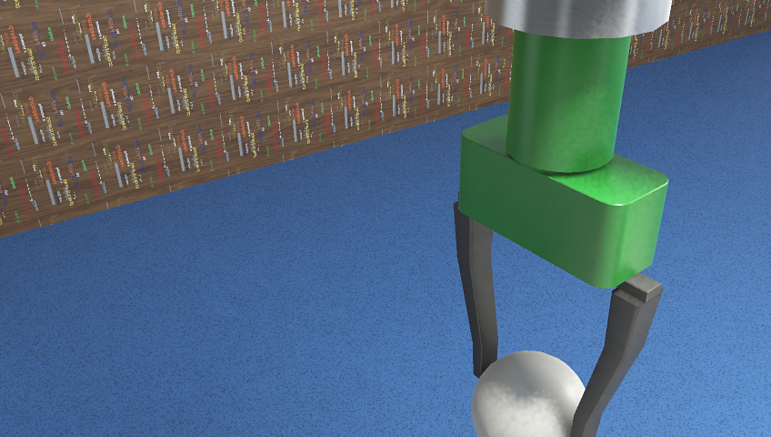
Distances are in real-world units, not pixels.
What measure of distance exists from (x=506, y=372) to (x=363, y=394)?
1.632 m

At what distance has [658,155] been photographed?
3.182 meters

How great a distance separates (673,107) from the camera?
361.8cm

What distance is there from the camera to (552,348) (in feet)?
7.012

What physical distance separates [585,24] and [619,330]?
14.2 cm

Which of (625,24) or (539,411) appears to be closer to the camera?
(625,24)

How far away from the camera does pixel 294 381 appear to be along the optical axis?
2.047m

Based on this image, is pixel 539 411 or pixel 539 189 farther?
pixel 539 411

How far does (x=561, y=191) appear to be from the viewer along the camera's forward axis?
1.066 feet

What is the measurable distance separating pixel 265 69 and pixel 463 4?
3.196ft

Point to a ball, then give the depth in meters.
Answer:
(525, 397), 0.401 meters

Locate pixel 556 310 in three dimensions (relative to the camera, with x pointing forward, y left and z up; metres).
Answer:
(2.284, -0.522, -0.281)

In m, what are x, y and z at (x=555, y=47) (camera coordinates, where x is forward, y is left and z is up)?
(0.299, -0.068, 0.068)

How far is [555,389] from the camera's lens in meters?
0.404

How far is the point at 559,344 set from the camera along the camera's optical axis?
2.150 metres

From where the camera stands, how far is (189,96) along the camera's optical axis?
2.872 m

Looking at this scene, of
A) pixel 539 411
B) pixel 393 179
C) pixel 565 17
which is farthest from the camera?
pixel 393 179

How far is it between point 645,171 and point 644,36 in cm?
406.7
